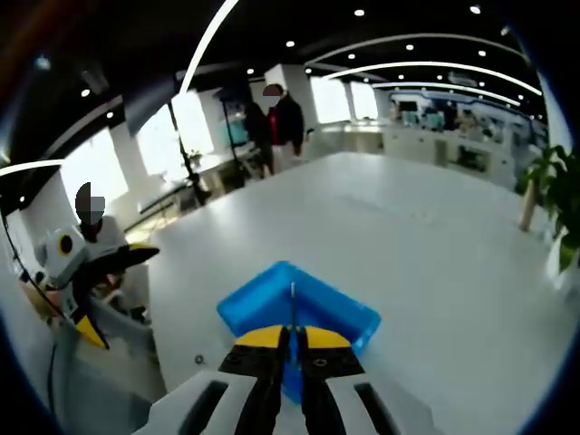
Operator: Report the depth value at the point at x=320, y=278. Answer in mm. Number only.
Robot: 313
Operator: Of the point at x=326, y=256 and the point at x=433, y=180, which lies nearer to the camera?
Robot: point at x=326, y=256
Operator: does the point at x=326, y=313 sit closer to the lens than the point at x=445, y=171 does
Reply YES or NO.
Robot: YES
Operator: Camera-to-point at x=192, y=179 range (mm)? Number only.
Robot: 898
